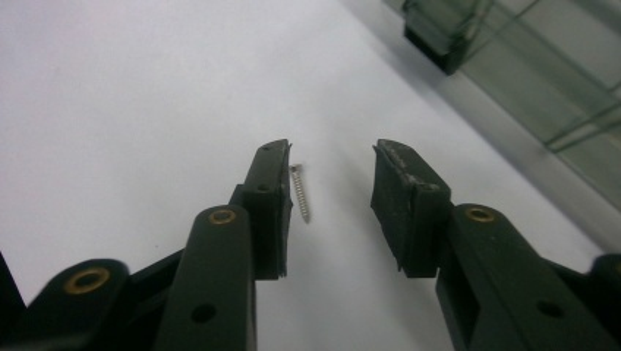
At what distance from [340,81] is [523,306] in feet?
0.37

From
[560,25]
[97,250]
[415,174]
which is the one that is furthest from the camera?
[97,250]

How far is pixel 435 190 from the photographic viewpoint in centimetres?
7.5

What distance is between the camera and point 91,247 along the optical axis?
0.487 feet

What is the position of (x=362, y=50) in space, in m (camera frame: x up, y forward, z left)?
(0.056, 0.141, -0.023)

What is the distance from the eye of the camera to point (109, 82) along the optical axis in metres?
0.16

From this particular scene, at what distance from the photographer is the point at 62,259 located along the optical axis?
150 mm

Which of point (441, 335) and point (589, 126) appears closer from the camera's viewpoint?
point (589, 126)

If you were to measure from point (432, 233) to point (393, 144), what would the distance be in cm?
3.3

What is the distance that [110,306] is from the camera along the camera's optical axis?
5.2cm

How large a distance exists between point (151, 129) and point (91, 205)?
0.05 metres

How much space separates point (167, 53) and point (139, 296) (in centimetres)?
13.5

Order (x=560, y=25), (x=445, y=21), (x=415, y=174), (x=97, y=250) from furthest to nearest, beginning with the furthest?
(x=97, y=250) > (x=560, y=25) > (x=445, y=21) > (x=415, y=174)

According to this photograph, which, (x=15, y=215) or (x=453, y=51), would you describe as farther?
(x=15, y=215)

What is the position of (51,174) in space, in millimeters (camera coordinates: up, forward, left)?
(0, 160, 130)

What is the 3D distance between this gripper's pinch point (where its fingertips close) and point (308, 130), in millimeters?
39

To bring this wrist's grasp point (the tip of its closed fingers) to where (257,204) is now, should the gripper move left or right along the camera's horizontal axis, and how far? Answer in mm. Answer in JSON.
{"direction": "left", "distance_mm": 22}

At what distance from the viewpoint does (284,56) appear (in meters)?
0.15

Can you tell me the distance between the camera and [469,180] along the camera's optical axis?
0.404ft

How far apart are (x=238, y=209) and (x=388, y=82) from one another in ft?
0.30

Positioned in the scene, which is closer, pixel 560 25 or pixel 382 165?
pixel 382 165

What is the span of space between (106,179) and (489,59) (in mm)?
172

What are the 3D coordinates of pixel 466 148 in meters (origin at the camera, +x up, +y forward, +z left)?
(0.011, 0.126, -0.062)

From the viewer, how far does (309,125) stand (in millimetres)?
140

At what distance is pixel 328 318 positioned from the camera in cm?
12.5

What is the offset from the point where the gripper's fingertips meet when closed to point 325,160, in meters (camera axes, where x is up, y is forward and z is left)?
(0.013, 0.023, 0.002)

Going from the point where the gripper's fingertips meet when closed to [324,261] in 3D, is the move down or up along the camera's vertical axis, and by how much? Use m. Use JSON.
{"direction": "down", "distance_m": 0.028}
